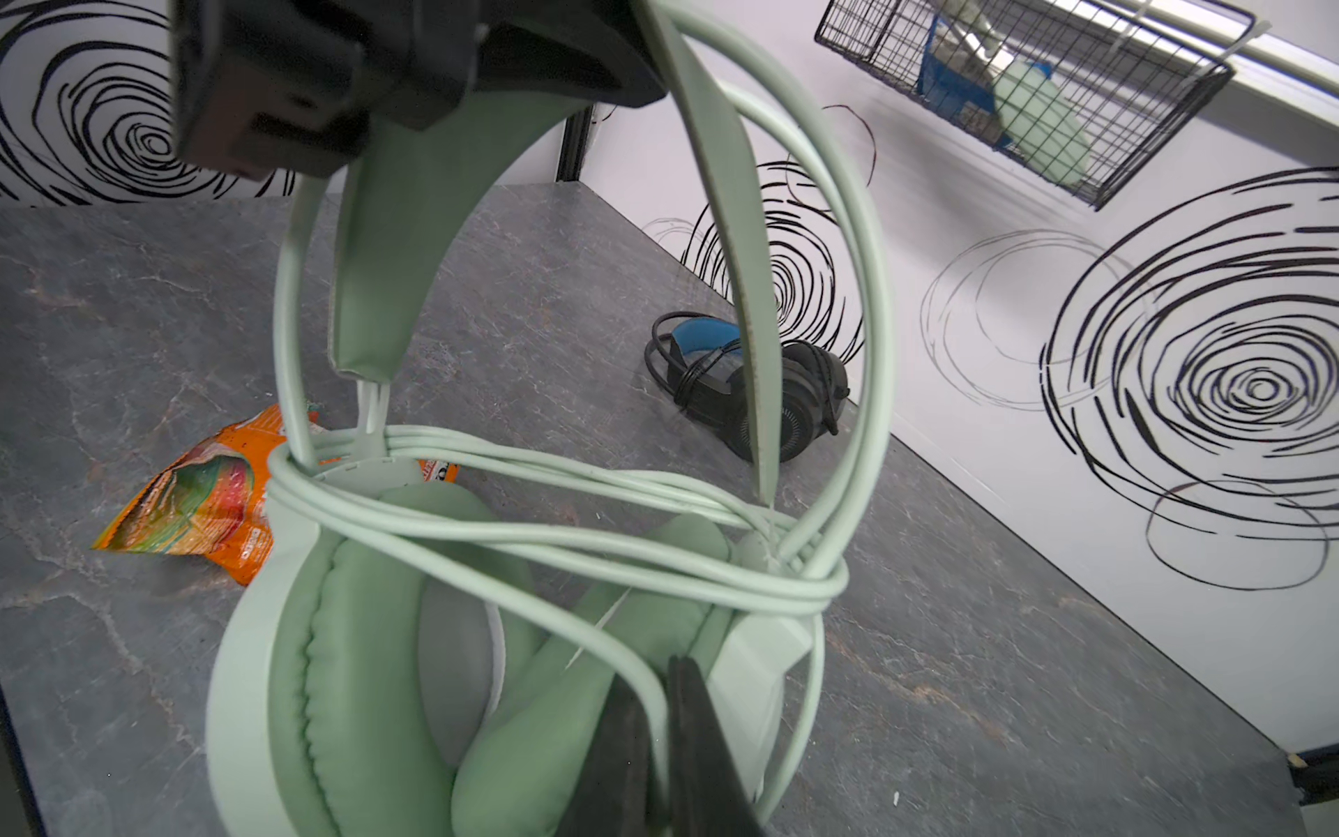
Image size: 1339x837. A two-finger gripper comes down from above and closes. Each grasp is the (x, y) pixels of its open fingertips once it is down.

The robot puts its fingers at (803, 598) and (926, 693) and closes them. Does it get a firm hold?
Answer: No

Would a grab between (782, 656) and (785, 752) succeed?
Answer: Yes

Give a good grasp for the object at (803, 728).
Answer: [[804, 653], [809, 778]]

